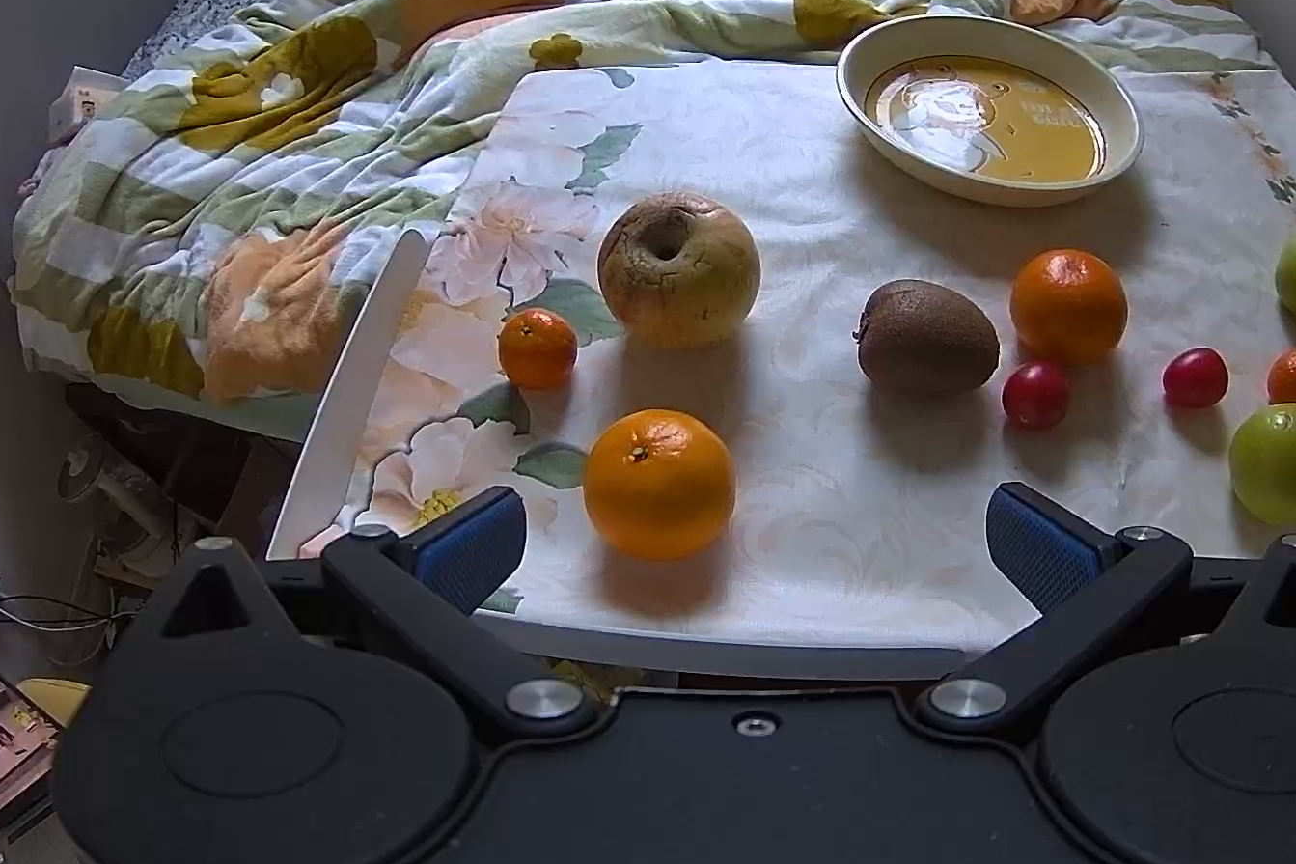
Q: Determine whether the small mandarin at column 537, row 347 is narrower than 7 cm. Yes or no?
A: Yes
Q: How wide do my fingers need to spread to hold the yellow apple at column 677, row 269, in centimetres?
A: 6.9 cm
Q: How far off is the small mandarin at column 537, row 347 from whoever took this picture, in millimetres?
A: 301 mm
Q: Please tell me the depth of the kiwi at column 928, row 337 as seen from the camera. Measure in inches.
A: 11.3 in
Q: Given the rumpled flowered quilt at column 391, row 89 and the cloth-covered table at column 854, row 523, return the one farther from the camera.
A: The rumpled flowered quilt
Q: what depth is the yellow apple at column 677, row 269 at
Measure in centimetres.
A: 28.9 cm
